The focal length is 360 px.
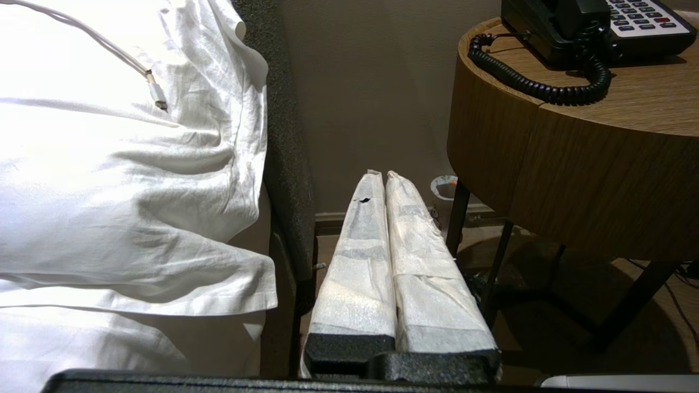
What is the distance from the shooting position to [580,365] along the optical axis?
2.354ft

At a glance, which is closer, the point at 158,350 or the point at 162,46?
the point at 158,350

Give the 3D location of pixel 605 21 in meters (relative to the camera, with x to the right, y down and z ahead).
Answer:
(0.279, -0.199, 0.391)

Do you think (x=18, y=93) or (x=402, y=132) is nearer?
(x=18, y=93)

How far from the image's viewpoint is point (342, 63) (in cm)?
73.7

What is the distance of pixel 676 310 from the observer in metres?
0.780

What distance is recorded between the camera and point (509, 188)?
430mm

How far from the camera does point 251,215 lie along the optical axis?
0.370 metres

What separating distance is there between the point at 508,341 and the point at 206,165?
72.7 centimetres

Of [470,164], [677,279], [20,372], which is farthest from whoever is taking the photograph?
[677,279]

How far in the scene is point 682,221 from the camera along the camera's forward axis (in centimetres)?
35.1

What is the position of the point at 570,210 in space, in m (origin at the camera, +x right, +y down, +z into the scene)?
(0.238, 0.011, 0.389)

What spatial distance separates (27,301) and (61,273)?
0.081ft

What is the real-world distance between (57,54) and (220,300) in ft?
0.899

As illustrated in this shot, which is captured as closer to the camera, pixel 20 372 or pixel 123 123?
pixel 20 372

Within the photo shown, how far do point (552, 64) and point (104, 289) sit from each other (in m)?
0.498

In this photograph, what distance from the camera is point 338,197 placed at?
995 mm

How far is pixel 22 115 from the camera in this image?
27.3cm

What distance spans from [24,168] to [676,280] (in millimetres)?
1170

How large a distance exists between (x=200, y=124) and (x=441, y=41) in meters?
0.533

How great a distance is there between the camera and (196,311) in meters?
0.269

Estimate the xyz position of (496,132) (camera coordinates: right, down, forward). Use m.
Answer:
(0.166, -0.079, 0.412)

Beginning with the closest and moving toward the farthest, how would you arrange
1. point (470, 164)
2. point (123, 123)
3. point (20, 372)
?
point (20, 372), point (123, 123), point (470, 164)
